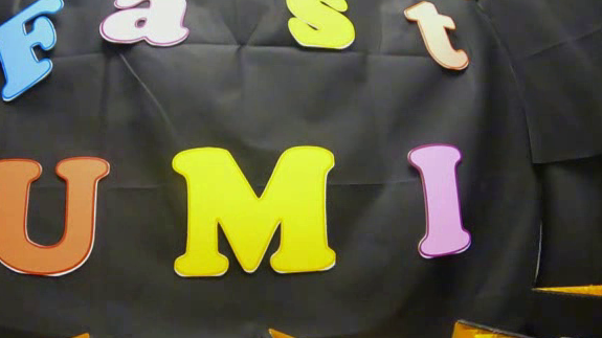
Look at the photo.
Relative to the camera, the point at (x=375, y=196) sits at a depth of 74.6 cm.
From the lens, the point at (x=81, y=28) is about 63.4 cm away.
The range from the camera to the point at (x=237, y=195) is 64.1 cm.
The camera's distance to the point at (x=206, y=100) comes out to 67.5 cm.
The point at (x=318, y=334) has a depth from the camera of 64.5 cm.
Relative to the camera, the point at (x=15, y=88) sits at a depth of 55.6 cm.
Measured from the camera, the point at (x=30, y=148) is 53.8 cm away.
